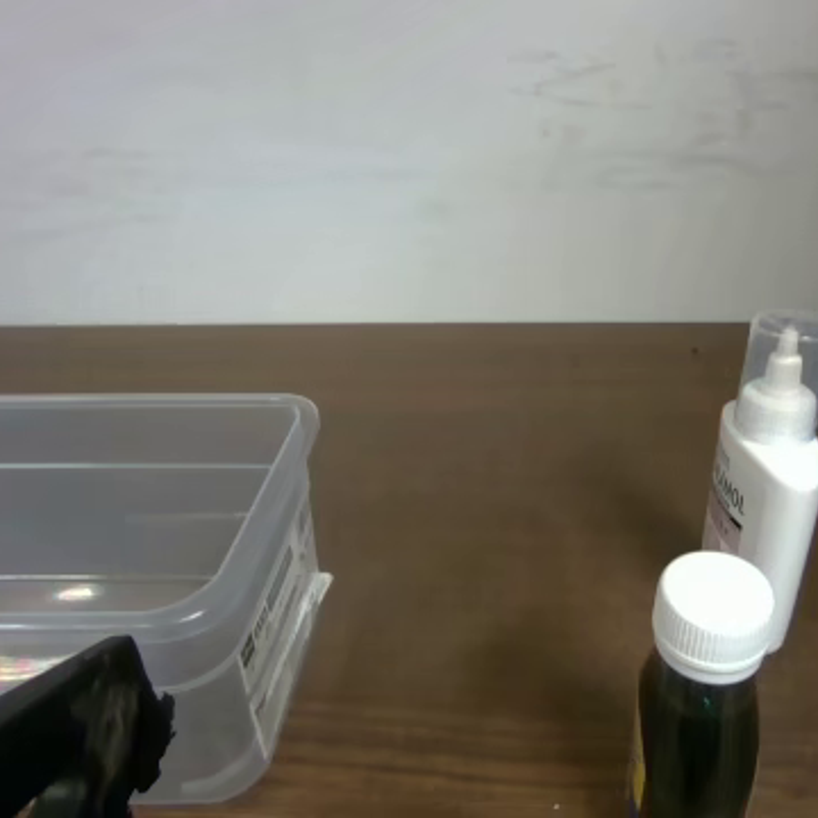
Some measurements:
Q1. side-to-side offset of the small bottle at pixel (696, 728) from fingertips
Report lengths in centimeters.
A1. 5.1cm to the right.

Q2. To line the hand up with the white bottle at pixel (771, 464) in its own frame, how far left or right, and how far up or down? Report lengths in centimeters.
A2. 9.7cm to the right, then 5.9cm down.

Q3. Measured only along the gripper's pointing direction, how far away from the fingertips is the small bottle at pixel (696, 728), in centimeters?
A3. Approx. 6.9cm.

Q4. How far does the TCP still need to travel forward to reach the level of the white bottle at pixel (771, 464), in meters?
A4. Approx. 0.163m.

